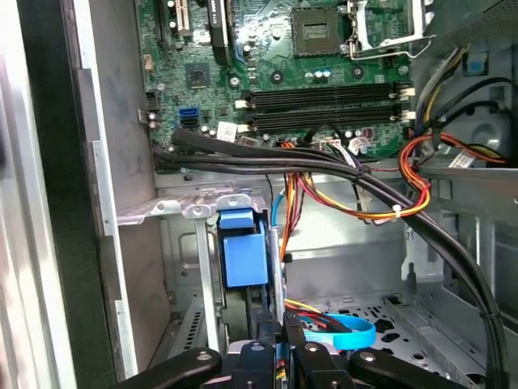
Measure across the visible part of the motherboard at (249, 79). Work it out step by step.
Actual size ≈ 24.5 cm
Endpoints: (144, 79), (409, 79)
Apparent size = 409 - 144 = 265 px
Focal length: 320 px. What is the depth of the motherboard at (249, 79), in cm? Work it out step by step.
Depth = focal length × actual size / apparent size = 320 × 24.5 / 265 = 29.6 cm
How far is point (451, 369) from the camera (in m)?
0.216
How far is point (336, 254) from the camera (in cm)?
33.1
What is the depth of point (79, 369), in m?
0.149
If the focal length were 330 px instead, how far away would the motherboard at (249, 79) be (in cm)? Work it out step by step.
Depth = focal length × actual size / apparent size = 330 × 24.5 / 265 = 30.5 cm
